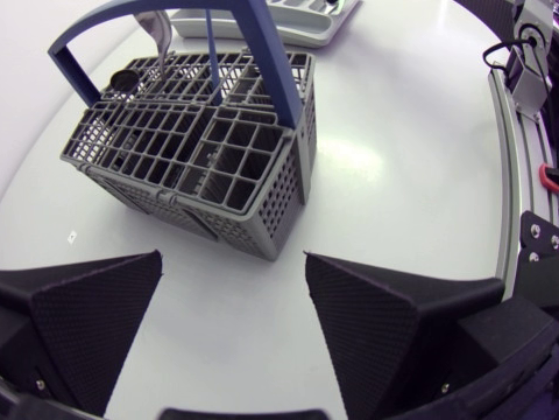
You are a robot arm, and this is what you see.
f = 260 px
depth at the grey cutlery basket at (254, 216): 5.8 in
depth at the point at (298, 345): 8.4 in
depth at the point at (136, 260): 3.2 in
depth at the point at (278, 242): 8.9 in
depth at the point at (221, 76): 7.6 in
depth at the point at (394, 131): 11.3 in
